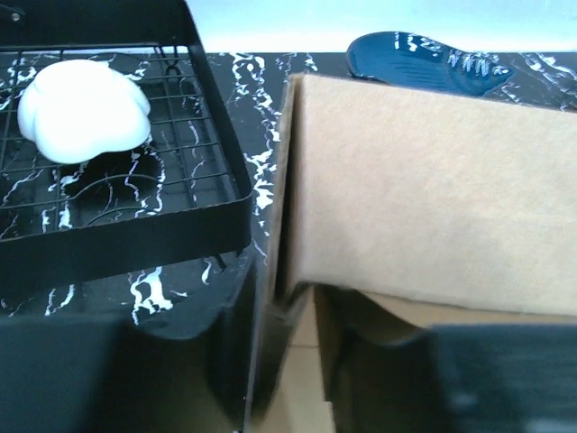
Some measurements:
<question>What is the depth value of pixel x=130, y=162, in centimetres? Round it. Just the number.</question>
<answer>30</answer>
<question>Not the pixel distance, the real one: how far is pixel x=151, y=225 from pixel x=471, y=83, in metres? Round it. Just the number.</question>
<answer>0.42</answer>
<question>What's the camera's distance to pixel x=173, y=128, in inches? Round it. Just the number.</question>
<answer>13</answer>
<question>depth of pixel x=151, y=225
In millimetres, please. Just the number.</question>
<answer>184</answer>
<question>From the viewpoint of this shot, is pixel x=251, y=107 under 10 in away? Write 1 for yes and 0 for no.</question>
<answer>0</answer>
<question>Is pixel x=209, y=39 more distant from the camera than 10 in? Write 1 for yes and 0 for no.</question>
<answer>1</answer>
